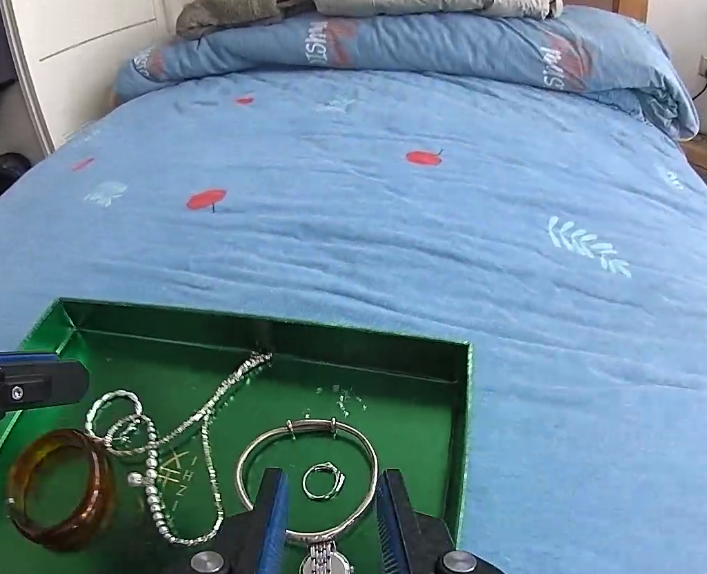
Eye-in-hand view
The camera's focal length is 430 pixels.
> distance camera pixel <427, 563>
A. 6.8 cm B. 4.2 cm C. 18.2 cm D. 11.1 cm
A
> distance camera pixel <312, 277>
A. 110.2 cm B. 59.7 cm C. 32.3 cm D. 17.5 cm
C
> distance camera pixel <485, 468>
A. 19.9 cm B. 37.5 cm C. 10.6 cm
A
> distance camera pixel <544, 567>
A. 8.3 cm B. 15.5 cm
B
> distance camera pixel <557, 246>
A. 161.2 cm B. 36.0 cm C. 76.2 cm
B
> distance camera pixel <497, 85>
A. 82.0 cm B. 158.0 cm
A
